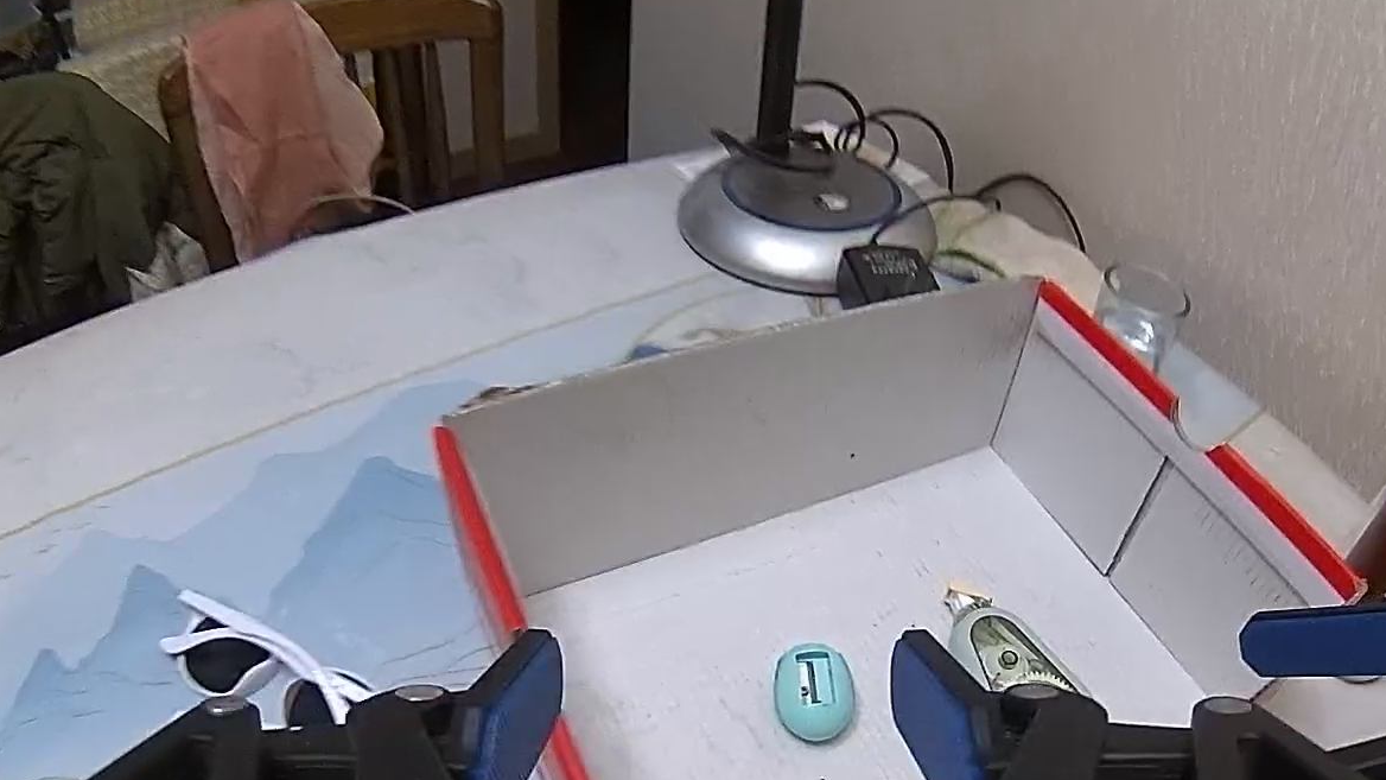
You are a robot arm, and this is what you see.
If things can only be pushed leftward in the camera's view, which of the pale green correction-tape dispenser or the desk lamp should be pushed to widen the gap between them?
the desk lamp
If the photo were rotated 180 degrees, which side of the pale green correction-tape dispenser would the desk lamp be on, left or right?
right
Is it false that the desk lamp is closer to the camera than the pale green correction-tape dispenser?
yes
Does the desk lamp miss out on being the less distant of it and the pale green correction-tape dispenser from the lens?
yes
